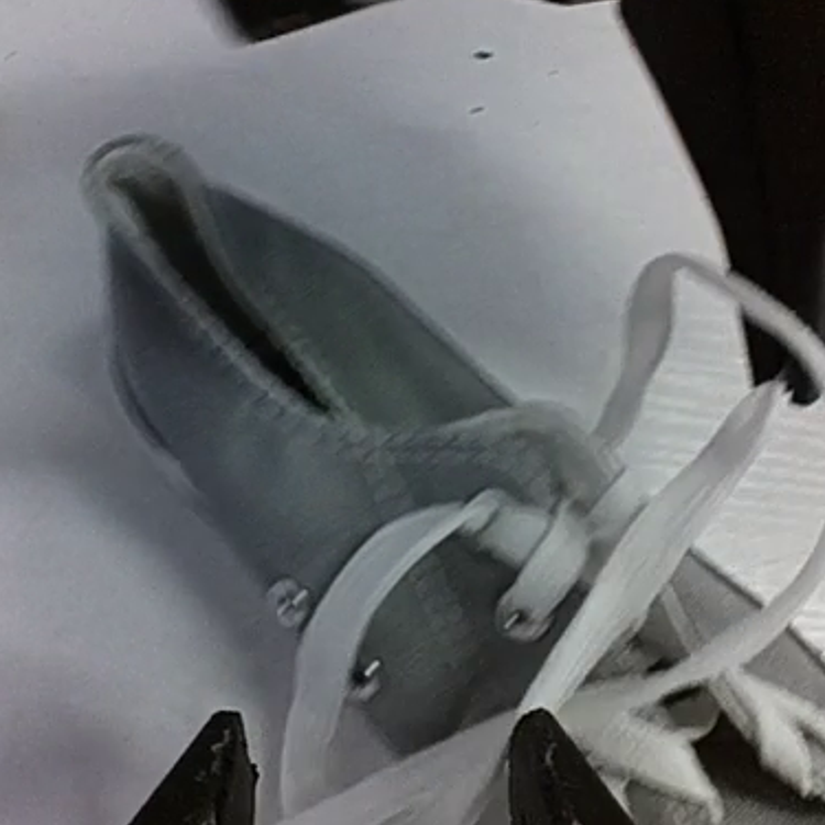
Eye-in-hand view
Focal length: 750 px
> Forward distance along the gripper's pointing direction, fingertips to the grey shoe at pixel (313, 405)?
0.053 meters.
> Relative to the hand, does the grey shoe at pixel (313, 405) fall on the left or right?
Left.
